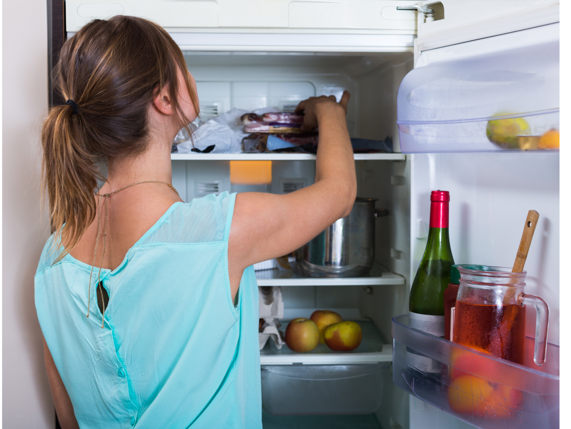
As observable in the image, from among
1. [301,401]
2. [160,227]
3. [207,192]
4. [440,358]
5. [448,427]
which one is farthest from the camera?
[207,192]

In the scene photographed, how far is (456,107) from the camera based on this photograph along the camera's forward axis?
0.87m

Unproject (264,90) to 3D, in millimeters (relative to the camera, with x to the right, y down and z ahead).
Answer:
(-71, -419, 1558)

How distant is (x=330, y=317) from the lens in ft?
4.71

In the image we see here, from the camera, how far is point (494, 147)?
2.65ft

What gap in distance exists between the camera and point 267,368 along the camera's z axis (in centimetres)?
133

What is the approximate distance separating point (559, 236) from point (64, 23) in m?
1.09

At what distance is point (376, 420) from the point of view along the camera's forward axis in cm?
145

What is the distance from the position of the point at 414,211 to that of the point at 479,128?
1.09ft

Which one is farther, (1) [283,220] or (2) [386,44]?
(2) [386,44]

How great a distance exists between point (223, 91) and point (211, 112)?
8 cm

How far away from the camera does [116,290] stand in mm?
720

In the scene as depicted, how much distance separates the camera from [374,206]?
52.2 inches

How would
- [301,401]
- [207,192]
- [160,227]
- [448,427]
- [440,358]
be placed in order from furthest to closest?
[207,192] → [301,401] → [448,427] → [440,358] → [160,227]

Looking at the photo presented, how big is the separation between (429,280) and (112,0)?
37.9 inches

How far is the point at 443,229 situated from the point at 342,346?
0.47m

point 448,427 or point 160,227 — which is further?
point 448,427

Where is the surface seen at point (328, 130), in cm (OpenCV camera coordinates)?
(10, -19, 104)

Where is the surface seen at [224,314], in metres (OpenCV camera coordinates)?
(-0.10, 0.16, 0.75)

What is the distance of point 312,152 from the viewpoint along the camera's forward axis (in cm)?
123

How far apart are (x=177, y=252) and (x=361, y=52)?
0.70 metres

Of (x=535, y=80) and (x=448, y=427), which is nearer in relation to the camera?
(x=535, y=80)

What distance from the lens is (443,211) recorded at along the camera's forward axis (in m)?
0.94
